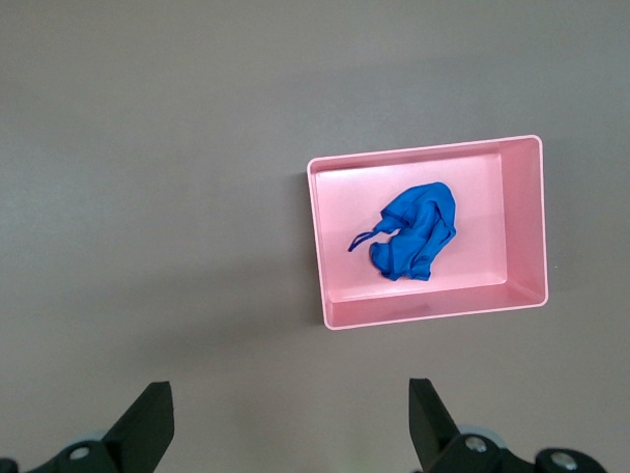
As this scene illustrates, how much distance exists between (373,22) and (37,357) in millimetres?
790

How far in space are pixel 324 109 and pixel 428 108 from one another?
0.540ft

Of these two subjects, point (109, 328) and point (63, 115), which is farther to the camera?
point (109, 328)

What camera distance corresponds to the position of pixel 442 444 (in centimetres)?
11.3

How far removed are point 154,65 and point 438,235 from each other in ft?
1.714

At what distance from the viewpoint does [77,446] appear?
10.6 cm

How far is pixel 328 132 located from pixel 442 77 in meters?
0.199

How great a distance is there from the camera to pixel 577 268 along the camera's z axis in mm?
668

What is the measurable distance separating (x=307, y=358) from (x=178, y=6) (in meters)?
0.602

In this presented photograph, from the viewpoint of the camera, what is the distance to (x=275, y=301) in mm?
677

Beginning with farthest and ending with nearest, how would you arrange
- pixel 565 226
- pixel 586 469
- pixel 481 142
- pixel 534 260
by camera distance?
1. pixel 565 226
2. pixel 534 260
3. pixel 481 142
4. pixel 586 469

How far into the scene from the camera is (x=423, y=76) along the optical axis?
630 mm

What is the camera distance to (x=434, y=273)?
2.213 ft

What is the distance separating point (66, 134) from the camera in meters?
0.642

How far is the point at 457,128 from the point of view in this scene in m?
0.640

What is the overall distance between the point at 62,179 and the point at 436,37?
25.17 inches

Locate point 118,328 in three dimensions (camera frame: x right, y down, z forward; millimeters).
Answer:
(-336, 157, 683)

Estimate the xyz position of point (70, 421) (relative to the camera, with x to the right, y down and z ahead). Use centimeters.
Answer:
(-43.4, 32.9, 70.5)

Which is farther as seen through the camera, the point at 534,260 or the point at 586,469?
the point at 534,260

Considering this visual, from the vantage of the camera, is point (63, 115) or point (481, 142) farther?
point (63, 115)

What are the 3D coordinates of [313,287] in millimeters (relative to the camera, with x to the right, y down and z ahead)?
(-3, 86, 674)

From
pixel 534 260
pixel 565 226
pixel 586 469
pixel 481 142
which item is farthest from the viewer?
pixel 565 226

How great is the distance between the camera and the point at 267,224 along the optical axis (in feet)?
2.165
